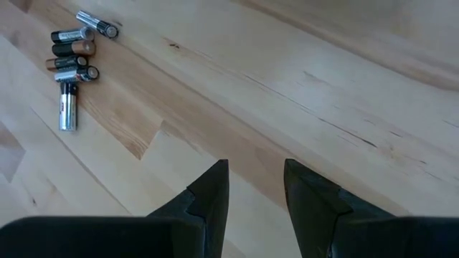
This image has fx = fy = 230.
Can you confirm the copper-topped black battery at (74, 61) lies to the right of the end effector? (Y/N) N
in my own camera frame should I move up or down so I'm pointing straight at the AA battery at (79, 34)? Up
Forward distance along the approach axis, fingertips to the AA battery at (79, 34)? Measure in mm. 156 mm
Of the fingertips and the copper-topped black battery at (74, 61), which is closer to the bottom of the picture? The fingertips
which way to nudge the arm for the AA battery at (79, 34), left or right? Left
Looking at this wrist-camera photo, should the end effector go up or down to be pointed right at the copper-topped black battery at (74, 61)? Up
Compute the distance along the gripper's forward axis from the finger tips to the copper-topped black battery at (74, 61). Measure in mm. 145 mm
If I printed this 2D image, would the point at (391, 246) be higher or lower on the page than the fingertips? Lower
